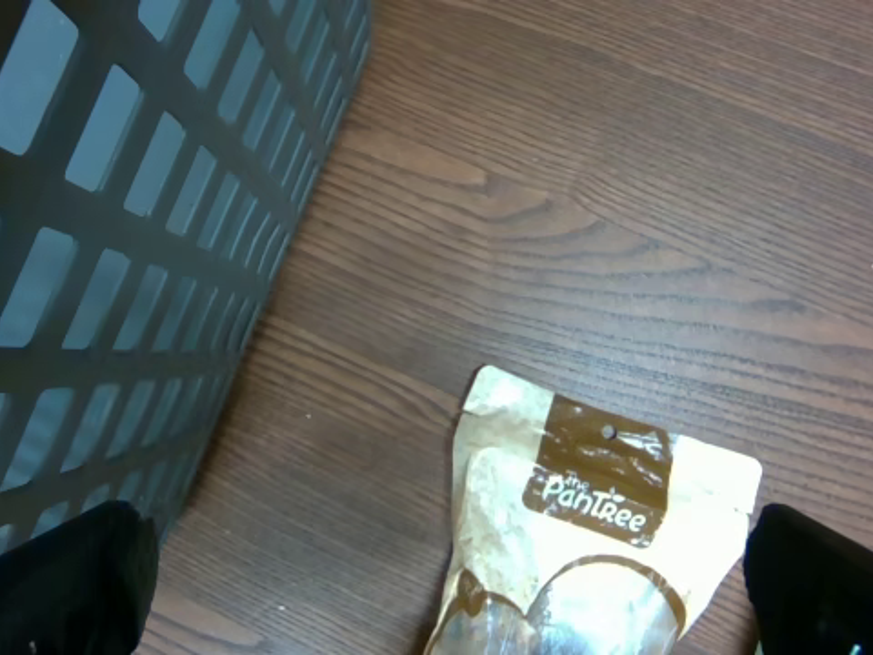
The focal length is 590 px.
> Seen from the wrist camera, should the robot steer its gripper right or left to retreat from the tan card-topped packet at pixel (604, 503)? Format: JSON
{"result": "left"}
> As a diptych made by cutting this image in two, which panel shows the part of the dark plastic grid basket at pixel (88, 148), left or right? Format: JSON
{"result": "left"}
